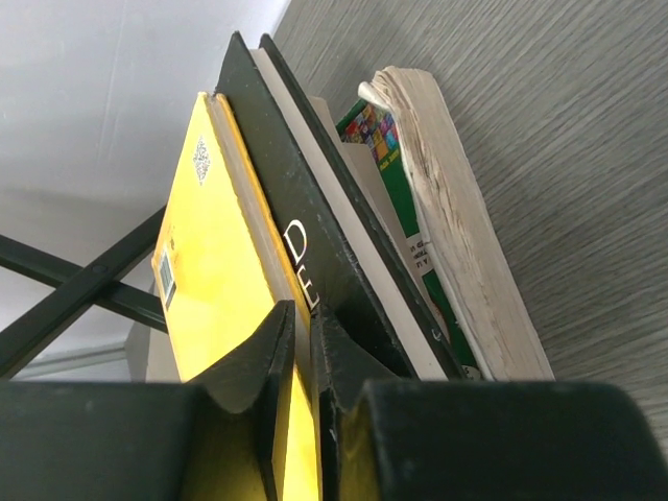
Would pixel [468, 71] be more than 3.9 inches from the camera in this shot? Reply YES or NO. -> YES
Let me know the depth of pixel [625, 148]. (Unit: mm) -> Depth: 157 millimetres.
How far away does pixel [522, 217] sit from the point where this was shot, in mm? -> About 188 millimetres from the camera.
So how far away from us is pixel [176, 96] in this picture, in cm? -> Maybe 38.4 centimetres.
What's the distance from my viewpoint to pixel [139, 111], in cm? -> That's 38.3 centimetres.
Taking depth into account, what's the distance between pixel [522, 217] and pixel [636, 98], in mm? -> Estimated: 55 millimetres.
